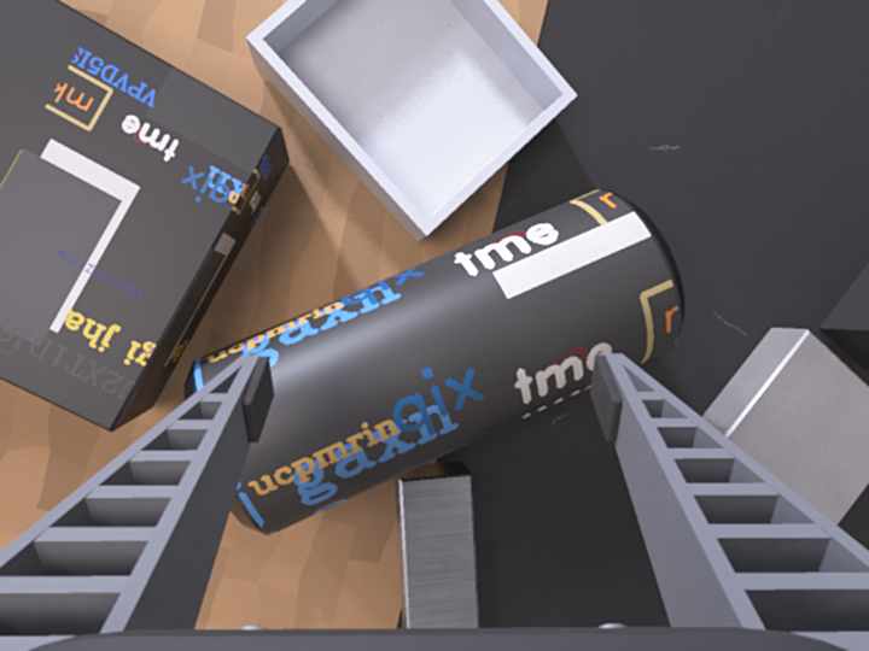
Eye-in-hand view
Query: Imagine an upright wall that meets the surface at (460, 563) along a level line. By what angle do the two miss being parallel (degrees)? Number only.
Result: 90
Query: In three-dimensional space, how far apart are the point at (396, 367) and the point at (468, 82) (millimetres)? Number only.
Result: 105
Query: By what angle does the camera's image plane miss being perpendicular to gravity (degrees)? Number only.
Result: 9
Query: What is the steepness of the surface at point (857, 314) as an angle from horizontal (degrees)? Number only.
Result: 90
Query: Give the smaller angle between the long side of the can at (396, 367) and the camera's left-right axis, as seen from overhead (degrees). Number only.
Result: 23
